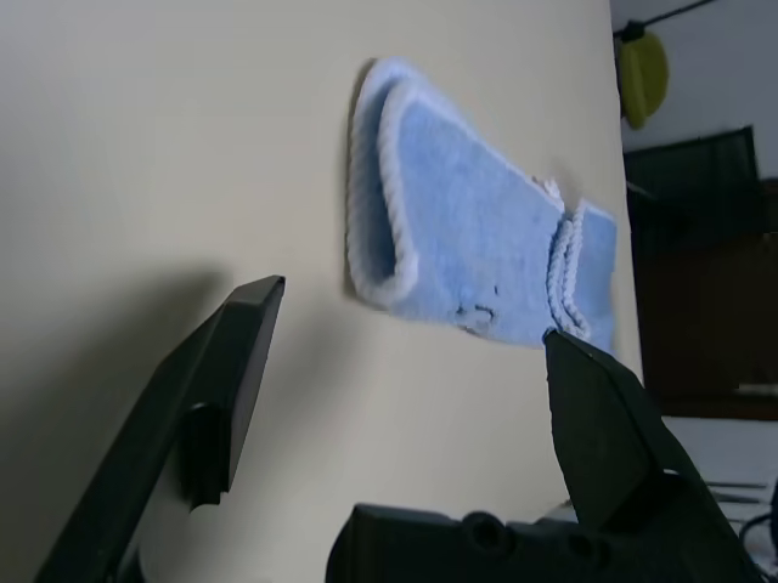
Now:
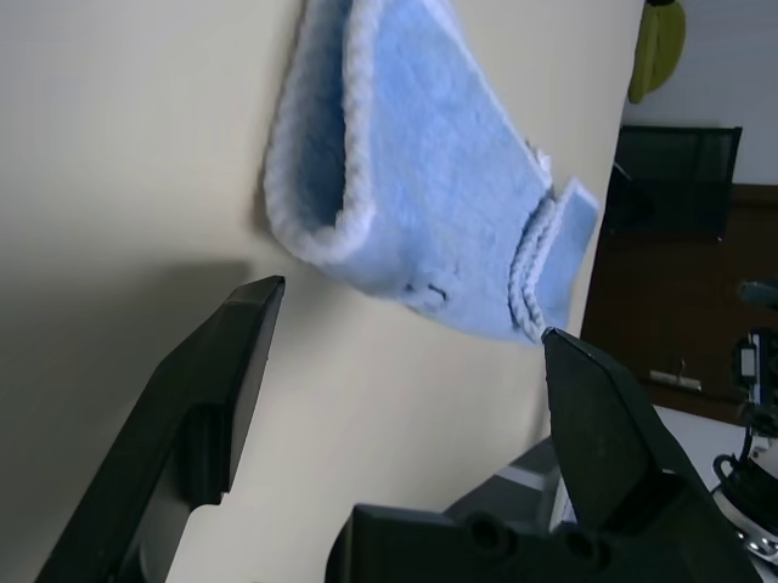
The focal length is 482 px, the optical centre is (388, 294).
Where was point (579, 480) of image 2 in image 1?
on the gripper
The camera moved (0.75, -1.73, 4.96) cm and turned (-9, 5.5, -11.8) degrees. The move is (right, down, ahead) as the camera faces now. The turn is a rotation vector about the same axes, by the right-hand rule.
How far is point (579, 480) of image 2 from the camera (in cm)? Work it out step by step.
In image 1: it moves with the camera, so can't triangulate
Depth by eye ≈ 10.3 cm
